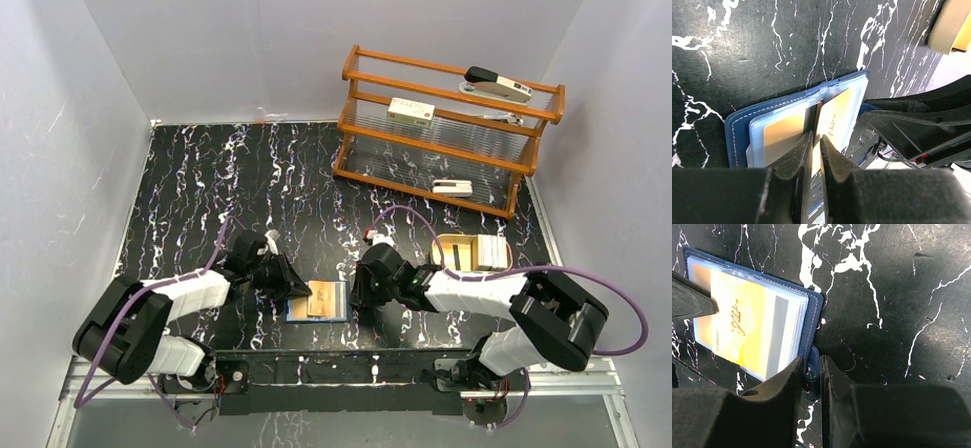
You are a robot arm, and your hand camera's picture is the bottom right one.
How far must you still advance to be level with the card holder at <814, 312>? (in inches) around 0.8 in
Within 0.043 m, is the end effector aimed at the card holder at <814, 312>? yep
